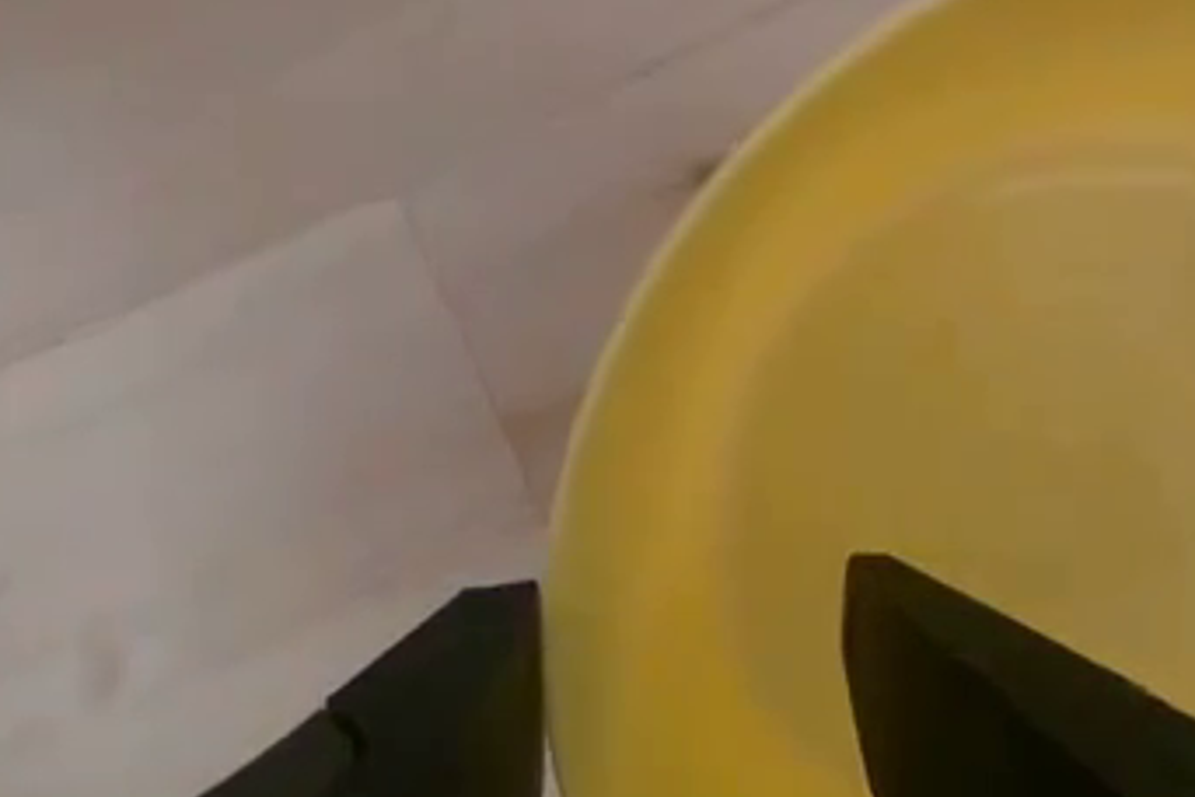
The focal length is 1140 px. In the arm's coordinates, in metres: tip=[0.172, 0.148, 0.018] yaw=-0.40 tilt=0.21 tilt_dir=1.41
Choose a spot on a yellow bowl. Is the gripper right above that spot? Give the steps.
Yellow bowl: pixel (1154, 319)
Spot straight below the gripper: (682, 585)
Offset right in the image: about 0.051 m
Offset up in the image: about 0.025 m
Image right, in the arm's axes = (cos(yaw), sin(yaw)) = (cos(-0.40), sin(-0.40)) = (0.921, -0.389)
Image up, in the arm's axes = (-sin(yaw), cos(yaw)) = (0.389, 0.921)
Move = offset right * image right + offset up * image up = 0.051 * (0.921, -0.389) + 0.025 * (0.389, 0.921) = (0.057, 0.003) m
Target = tip + move = (0.172, 0.148) + (0.057, 0.003) = (0.229, 0.151) m
Distance to move = sqrt(0.057^2 + 0.003^2) = 0.057 m
Lined up (within 0.02 m)? 0.057 >= 0.02, so no
